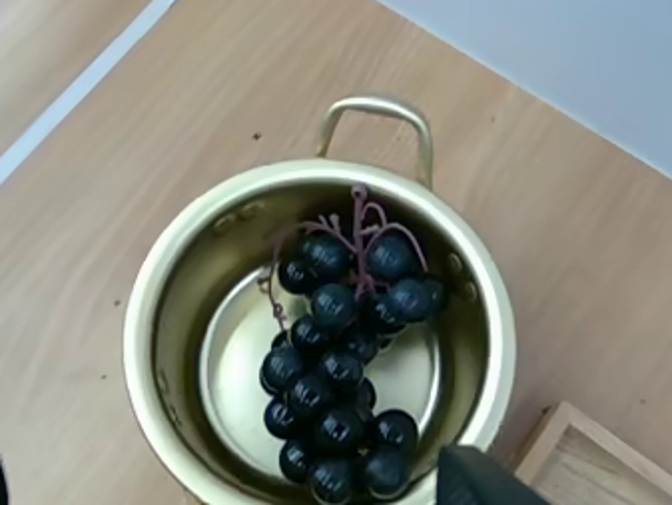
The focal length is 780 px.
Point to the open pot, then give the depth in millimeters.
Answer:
[154,322], 333 millimeters

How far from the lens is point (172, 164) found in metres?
0.434

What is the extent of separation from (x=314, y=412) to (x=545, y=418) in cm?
11.7

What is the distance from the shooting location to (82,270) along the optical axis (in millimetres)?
411

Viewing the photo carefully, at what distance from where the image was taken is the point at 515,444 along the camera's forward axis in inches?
15.04

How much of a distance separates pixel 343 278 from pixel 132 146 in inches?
6.37

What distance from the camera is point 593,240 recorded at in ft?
1.382

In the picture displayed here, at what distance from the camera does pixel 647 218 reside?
42.6 cm

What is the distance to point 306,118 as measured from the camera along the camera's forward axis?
1.461 ft

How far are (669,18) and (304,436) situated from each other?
24.4 centimetres

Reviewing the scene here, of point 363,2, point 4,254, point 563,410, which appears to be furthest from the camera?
point 363,2

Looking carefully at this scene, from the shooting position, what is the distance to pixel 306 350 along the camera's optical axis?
345 millimetres

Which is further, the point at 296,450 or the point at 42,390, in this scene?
the point at 42,390

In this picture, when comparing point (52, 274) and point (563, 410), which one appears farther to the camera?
point (52, 274)

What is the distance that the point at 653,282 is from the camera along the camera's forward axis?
0.413m

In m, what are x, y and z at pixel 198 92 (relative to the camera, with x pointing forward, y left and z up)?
(0.451, 0.080, 0.093)

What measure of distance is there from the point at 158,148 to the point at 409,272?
0.567 feet

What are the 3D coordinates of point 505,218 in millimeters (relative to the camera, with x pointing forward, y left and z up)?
(426, -92, 18)
